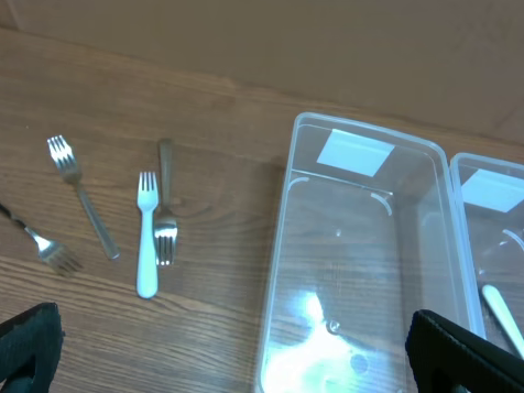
Query: As the image shows it, is the white plastic fork at (149, 198) left or right of the metal fork at (61, 150)? Return JSON.
Result: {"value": "right"}
Query: Would a 640 mm forward shift leave the gripper's fingertips short of the metal fork at (61, 150)? Return JSON.
Result: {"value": false}
